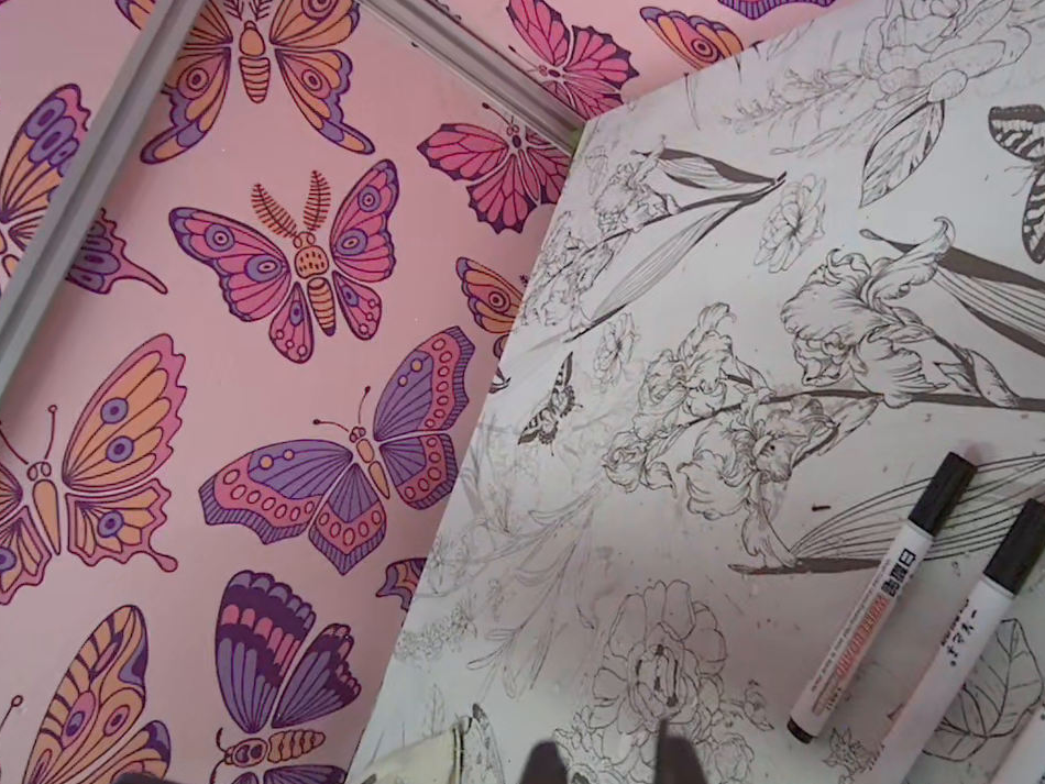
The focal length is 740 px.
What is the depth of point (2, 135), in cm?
59.8
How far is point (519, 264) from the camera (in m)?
0.846
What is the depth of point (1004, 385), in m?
0.327
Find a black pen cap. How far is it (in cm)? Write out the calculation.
Pixel: (952, 476)
Edge pixels: (920, 527), (963, 458)
Span in pixels = √((963 − 920)² + (527 − 458)²) = 81 px
Physical span ≈ 3.3 cm
Distance = focal length × physical span / span in pixels = 740 × 3.3 / 81 = 30.1 cm
